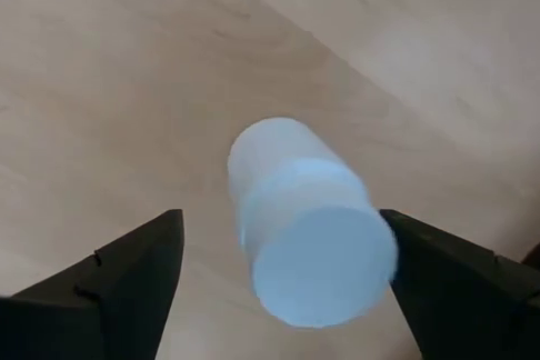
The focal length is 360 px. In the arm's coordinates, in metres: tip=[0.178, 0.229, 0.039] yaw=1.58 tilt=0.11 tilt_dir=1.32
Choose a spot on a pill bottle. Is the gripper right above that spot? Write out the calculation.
Pill bottle: at (309, 232)
Going straight down, the gripper lands at: (278, 222)
Error right in the image: about 0.003 m
Error up in the image: about 0.012 m (measured parallel to the ground, though from here the point appears below the landing spot)
Image right, in the arm's axes = (cos(yaw), sin(yaw)) = (cos(1.58), sin(1.58)) = (-0.009, 1.000)
Image up, in the arm's axes = (-sin(yaw), cos(yaw)) = (-1.000, -0.009)
Move = error right * image right + error up * image up = 0.003 * (-0.009, 1.000) + 0.012 * (-1.000, -0.009) = (-0.012, 0.003) m
Goal = tip + move = (0.178, 0.229) + (-0.012, 0.003) = (0.166, 0.232) m
Length of the move = sqrt((-0.012)^2 + 0.003^2) = 0.012 m
Lined up (within 0.02 m)? 0.012 < 0.02, so yes
